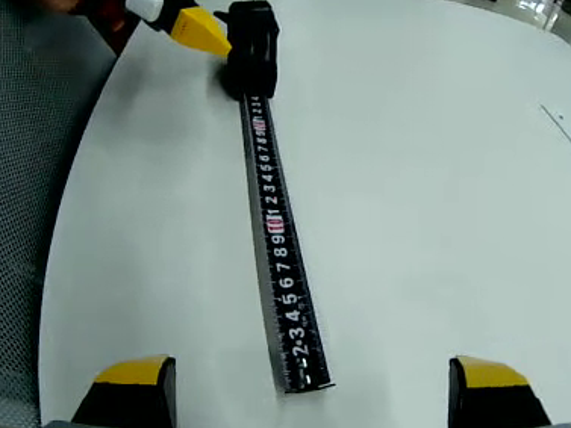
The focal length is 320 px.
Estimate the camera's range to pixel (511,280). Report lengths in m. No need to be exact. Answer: 0.20 meters
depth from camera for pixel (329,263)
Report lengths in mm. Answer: 203 millimeters
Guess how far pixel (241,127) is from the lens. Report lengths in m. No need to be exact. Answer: 0.27 meters
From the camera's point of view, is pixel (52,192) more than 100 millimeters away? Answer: yep
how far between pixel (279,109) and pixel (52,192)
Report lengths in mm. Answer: 229 millimeters
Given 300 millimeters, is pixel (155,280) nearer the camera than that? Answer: yep
